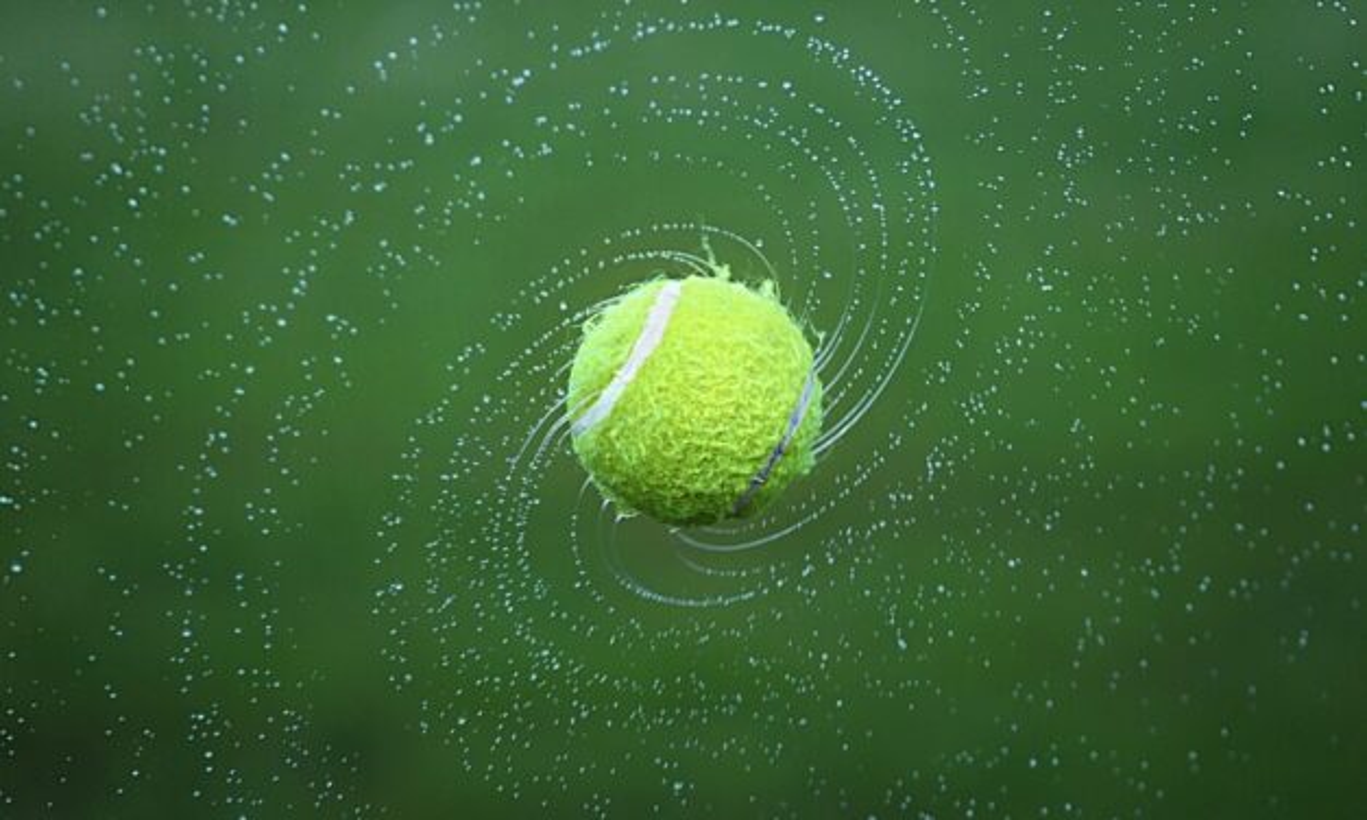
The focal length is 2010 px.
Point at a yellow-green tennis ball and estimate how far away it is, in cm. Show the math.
Position in the image: (694, 400)
Opposite edges: (572, 419), (816, 380)
Apparent size = √((816 - 572)² + (419 - 380)²) = 247 px
Real size ≈ 6.7 cm
Depth = focal length · real size / apparent size = 2010 · 6.7 / 247 = 54.5 cm
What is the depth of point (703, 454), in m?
0.538
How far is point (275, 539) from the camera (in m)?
0.618
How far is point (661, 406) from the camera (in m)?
0.536
